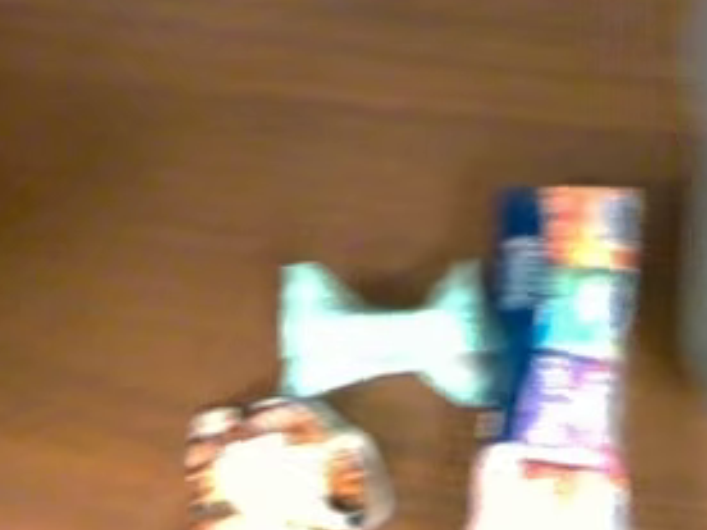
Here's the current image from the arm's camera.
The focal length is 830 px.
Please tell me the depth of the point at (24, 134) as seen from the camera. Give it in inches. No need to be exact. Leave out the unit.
25
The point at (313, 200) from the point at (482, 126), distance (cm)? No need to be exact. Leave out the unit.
12
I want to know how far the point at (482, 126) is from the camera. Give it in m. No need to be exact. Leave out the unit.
0.56
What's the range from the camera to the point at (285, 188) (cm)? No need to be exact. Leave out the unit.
57
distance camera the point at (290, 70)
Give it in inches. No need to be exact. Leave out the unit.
24
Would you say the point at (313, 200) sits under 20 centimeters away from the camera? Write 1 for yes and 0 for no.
0
